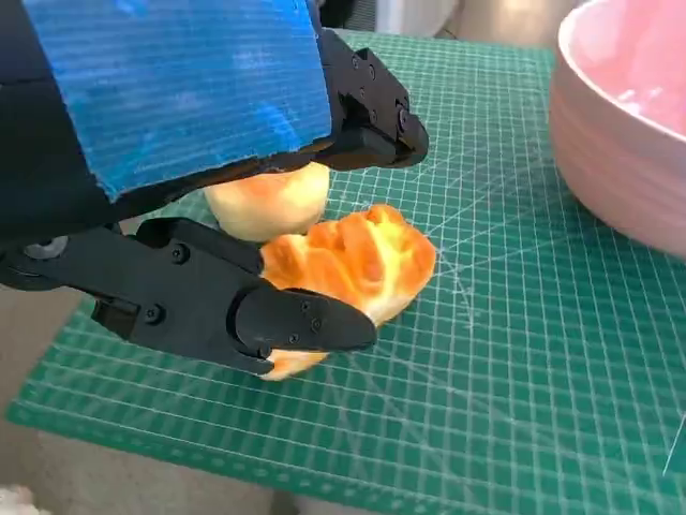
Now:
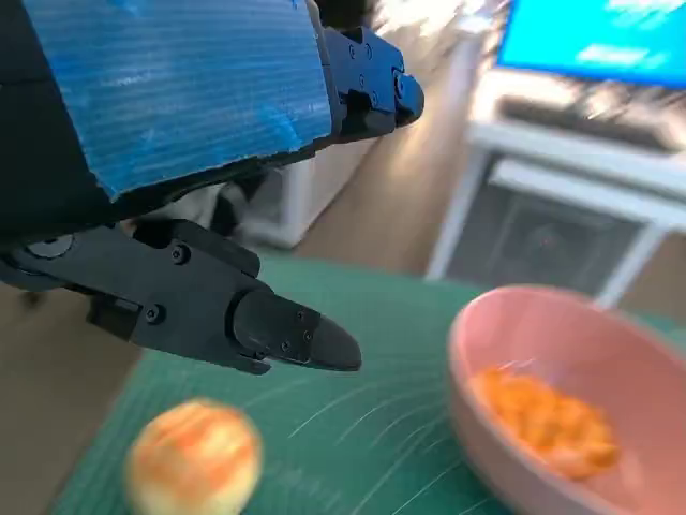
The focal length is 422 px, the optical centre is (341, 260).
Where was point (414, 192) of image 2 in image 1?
[530, 32]
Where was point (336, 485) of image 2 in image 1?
[413, 214]
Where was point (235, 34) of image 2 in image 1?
on the gripper
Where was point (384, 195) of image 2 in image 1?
[493, 38]
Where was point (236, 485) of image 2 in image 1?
[306, 190]
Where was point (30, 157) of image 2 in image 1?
on the gripper
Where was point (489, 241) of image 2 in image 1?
hidden
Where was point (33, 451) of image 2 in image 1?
hidden
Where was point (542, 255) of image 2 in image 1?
out of view
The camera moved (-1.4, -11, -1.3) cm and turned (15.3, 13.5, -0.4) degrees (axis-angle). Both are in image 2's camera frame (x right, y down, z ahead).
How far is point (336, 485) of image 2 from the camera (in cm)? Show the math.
Match in image 1: (413, 214)
Lens distortion: small
With the camera's turn undone = (413, 214) rotated by (-15.3, -13.5, 0.4) degrees = (312, 328)
Disparity in y = 328 − 485 = -157 px
Pixels from centre = 328 − 260 = 68 px
Depth = (focal length × move down − pixels from centre × move ahead) ÷ disparity = (422 × (-11) − 68 × (-1.3)) ÷ (-157) = (-4642 − (-88.4)) ÷ (-157) = -4553.6 ÷ (-157) = 29.0 cm
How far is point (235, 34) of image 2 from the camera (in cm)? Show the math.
Match in image 1: it moves with the camera, so can't triangulate
Estimated depth ≈ 6.1 cm
